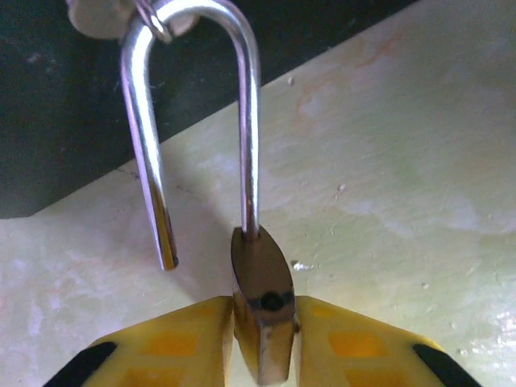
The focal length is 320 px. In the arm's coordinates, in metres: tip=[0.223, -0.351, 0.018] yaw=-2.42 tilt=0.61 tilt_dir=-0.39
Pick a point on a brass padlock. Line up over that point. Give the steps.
Brass padlock: at (262, 294)
Spot straight below the gripper: (261, 292)
Error right in the picture ≈ 0.008 m
Error up in the picture ≈ 0.008 m
Picture right, in the arm's axes = (cos(yaw), sin(yaw)) = (cos(-2.42), sin(-2.42)) = (-0.751, -0.661)
Picture up, in the arm's axes = (-sin(yaw), cos(yaw)) = (0.661, -0.751)
Move = error right * picture right + error up * picture up = 0.008 * (-0.751, -0.661) + 0.008 * (0.661, -0.751) = (-0.001, -0.011) m
Target = tip + move = (0.223, -0.351) + (-0.001, -0.011) = (0.222, -0.362) m
Length of the move = sqrt((-0.001)^2 + (-0.011)^2) = 0.011 m
Lined up to begin with (within 0.02 m)? 0.011 < 0.02, so yes
